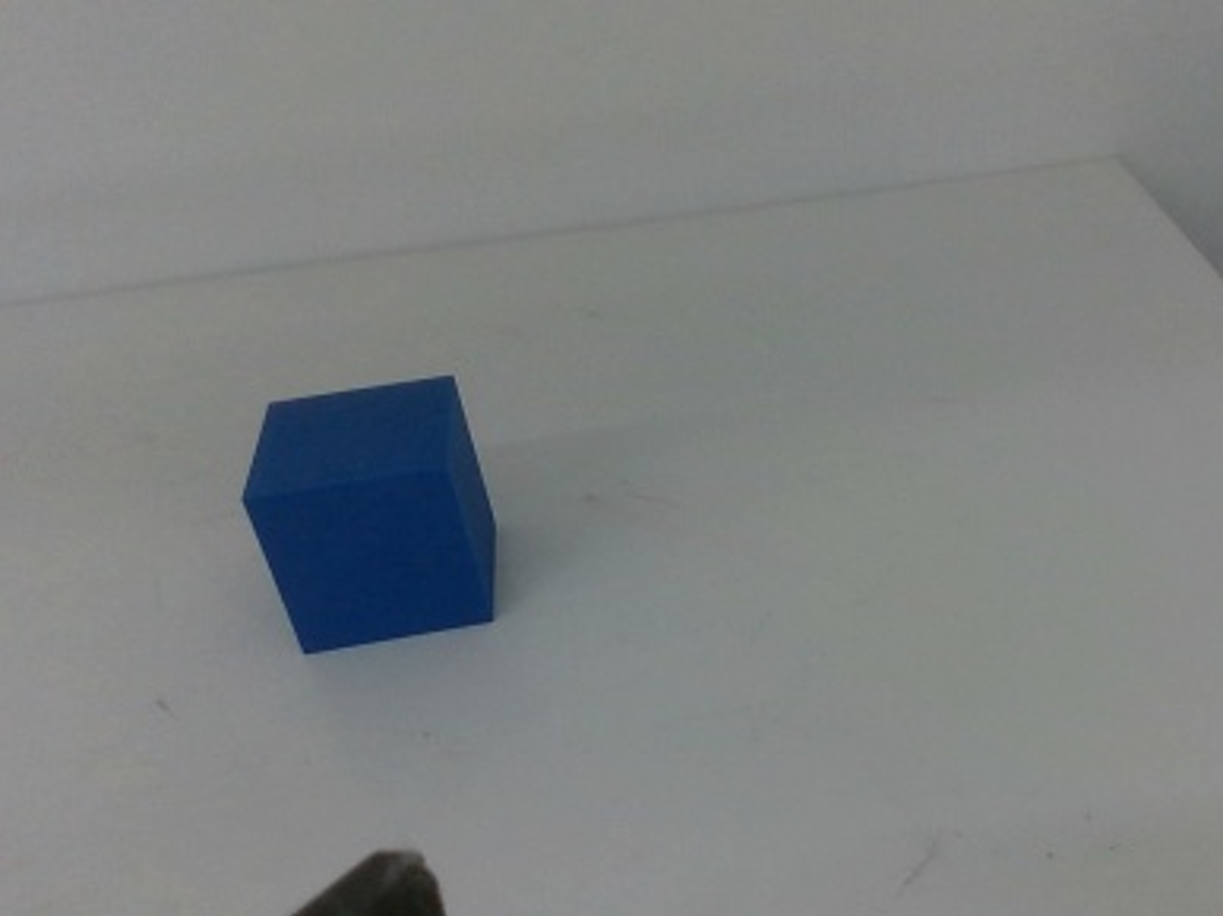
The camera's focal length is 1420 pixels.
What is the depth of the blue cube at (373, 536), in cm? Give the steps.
Physical size ≈ 6.8 cm
Edges: (348, 392), (391, 638)
Size in the image = √((391 − 348)² + (638 − 392)²) = 250 px
Distance = focal length × physical size ÷ size in the image = 1420 × 6.8 ÷ 250 = 38.6 cm
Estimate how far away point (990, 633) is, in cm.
36.8
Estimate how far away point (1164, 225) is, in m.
0.570
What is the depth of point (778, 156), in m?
0.612
